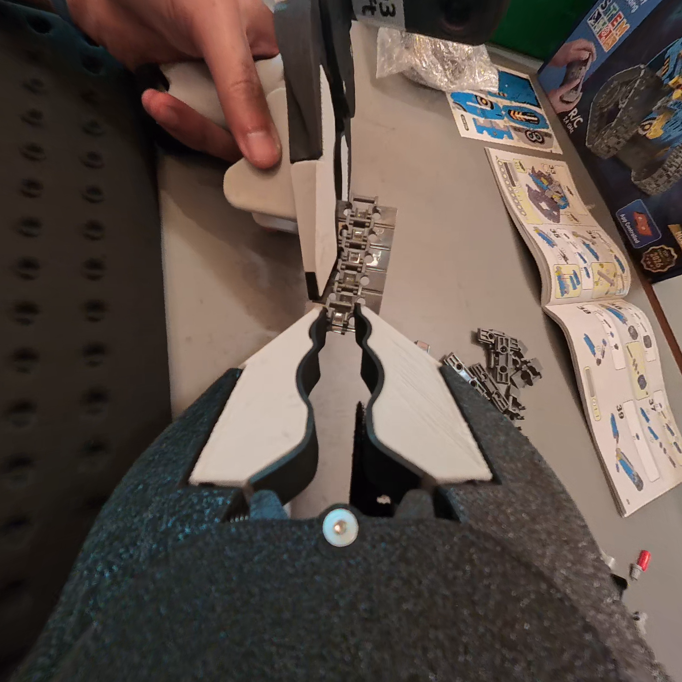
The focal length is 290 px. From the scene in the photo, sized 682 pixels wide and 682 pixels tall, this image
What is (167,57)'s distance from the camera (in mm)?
159

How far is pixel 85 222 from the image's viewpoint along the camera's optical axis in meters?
0.15

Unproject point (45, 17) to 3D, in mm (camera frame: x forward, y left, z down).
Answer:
(169, 169, -186)

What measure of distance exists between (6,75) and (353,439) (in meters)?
0.27

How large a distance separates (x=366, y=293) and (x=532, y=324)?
196mm

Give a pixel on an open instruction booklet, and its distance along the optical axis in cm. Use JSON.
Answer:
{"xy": [585, 291], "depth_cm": 28.7}

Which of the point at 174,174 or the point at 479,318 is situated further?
the point at 479,318

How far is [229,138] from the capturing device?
0.569 ft

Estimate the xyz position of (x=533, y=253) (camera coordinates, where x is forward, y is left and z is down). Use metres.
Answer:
(0.280, -0.185, -0.084)

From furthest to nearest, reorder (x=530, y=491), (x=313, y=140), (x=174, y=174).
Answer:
(x=174, y=174) > (x=313, y=140) > (x=530, y=491)

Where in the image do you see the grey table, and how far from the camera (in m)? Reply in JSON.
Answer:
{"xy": [429, 234], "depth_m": 0.255}

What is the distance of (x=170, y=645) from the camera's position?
40 millimetres

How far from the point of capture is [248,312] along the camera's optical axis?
0.605 feet

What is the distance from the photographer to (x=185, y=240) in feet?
0.60

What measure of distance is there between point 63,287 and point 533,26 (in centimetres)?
58.4

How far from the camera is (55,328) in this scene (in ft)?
0.43

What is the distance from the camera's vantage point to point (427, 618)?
0.04m

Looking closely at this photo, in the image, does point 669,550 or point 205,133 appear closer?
point 205,133

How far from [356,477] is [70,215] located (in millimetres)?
206
